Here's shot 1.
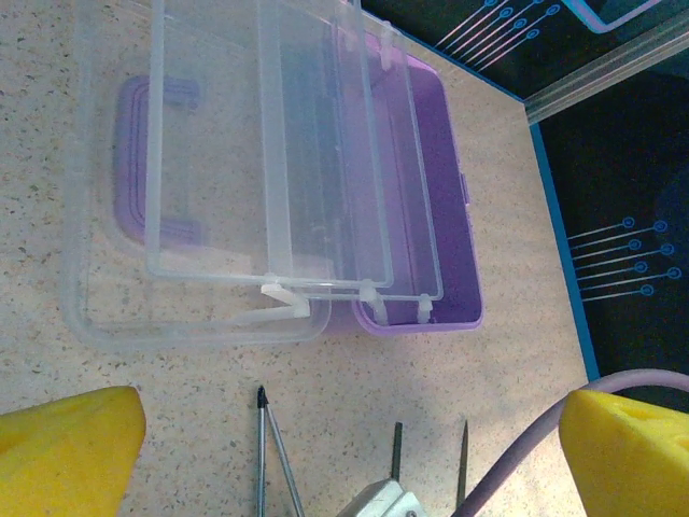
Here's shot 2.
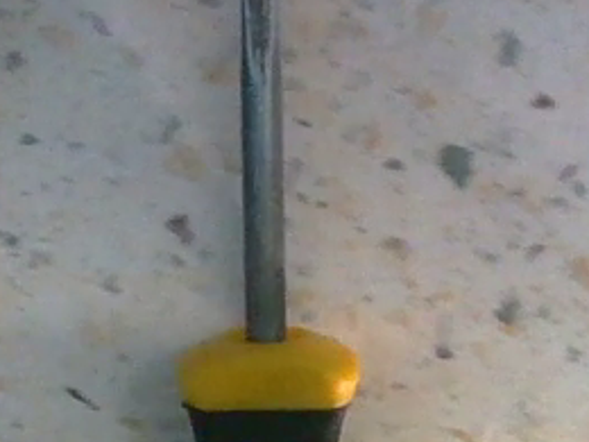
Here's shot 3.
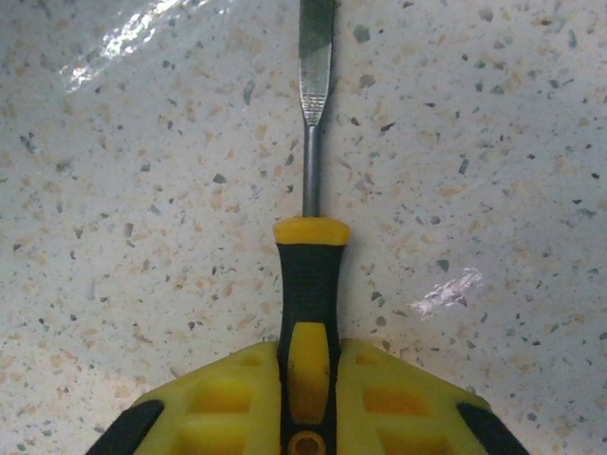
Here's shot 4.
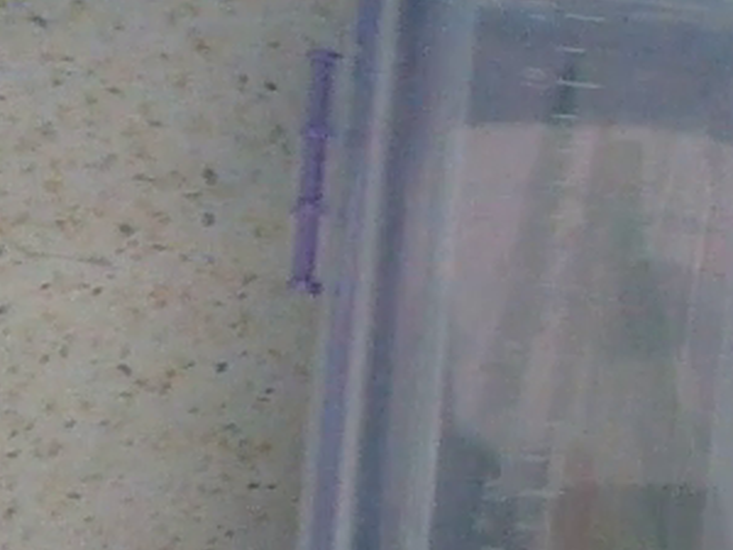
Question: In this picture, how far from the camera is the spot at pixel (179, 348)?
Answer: 26.2 centimetres

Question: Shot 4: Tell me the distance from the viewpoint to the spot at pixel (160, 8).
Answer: 27.1 centimetres

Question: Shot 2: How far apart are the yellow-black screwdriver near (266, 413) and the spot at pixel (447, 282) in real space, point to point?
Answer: 2.3 centimetres

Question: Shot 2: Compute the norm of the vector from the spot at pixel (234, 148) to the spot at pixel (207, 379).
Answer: 2.3 centimetres

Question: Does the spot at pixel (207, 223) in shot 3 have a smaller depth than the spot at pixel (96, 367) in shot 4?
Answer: yes

